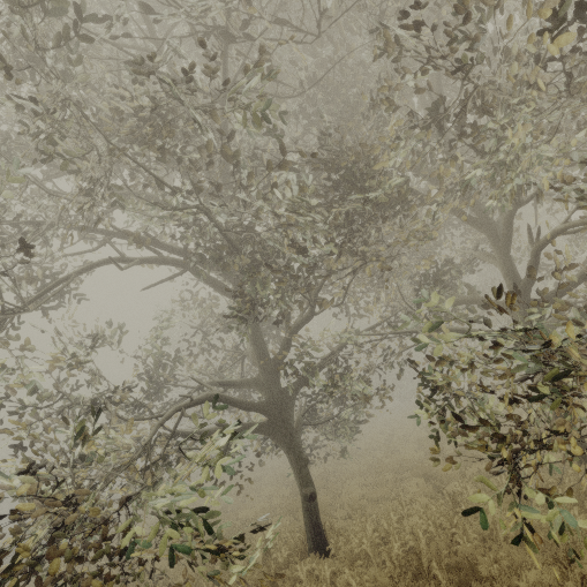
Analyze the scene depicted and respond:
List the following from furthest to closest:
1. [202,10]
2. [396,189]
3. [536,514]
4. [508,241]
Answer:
[508,241]
[396,189]
[202,10]
[536,514]

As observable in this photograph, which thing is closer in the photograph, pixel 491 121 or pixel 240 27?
pixel 491 121

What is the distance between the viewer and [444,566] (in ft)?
16.1

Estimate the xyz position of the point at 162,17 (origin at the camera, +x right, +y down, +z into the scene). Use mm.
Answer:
(-1655, -3523, 5259)

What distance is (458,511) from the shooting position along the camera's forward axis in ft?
23.0

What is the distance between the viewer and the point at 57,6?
4765mm

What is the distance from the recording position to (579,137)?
447cm

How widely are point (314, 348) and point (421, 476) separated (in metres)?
5.51

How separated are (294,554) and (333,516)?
287cm

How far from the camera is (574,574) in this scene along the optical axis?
150 inches

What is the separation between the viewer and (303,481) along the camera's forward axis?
7664 millimetres

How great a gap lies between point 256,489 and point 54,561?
15.3 m

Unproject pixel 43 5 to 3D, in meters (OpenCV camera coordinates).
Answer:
(-2.80, -3.23, 4.75)

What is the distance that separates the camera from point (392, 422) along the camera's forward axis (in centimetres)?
2468

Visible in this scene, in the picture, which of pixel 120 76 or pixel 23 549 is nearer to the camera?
pixel 23 549

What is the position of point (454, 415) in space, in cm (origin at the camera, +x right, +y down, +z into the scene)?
(185, 140, 396)

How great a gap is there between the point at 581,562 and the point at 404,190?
5.67m

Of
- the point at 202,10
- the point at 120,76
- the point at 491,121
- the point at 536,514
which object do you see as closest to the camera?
the point at 536,514

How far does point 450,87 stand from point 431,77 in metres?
0.52

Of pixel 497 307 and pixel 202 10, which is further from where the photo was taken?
pixel 202 10

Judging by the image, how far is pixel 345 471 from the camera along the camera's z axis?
15230mm

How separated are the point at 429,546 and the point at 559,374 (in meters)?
4.66

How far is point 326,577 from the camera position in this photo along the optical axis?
6.08 meters
